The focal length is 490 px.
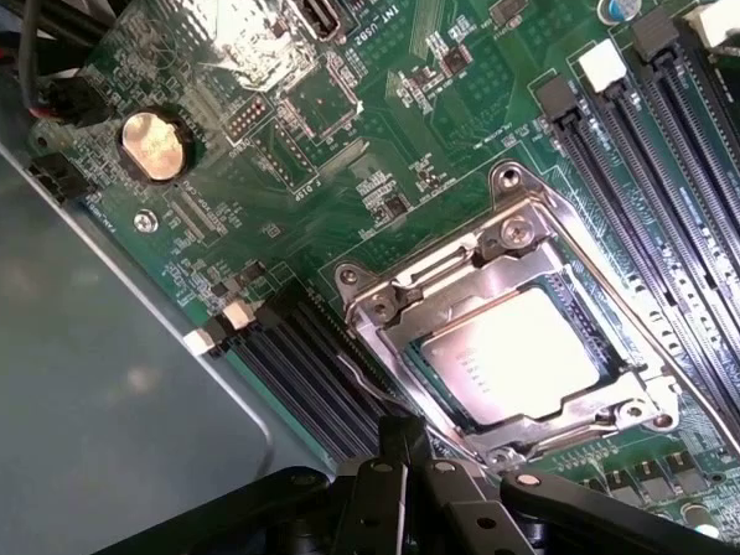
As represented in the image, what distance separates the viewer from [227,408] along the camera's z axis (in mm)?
177

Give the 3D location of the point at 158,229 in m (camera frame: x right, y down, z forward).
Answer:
(-0.072, -0.016, 0.164)

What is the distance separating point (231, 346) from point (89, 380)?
0.042 m

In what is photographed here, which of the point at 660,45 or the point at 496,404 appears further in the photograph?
the point at 496,404

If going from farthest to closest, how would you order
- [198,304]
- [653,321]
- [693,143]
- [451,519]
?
[198,304]
[653,321]
[693,143]
[451,519]

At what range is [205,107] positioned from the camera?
0.462 feet

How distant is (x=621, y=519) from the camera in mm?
85

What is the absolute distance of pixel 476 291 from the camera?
14.1 cm

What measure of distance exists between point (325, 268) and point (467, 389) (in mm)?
60

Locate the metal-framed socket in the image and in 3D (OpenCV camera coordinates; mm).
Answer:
(515, 233), at (39, -12, 133)

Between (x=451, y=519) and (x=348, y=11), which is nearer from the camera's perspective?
(x=451, y=519)

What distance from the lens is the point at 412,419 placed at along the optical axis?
14.0 centimetres

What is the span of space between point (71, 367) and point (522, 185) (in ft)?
0.451

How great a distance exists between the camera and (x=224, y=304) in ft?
0.565

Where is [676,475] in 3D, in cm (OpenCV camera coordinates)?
(10.3, 6.6, 16.2)

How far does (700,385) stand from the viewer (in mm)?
143

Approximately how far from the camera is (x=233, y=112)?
0.140m

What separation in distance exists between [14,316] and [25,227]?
31 mm

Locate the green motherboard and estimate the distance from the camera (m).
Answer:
(340, 115), 0.134 m

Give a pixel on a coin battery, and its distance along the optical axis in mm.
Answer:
(155,146), 144 mm

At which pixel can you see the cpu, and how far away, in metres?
[510,349], 0.147 metres
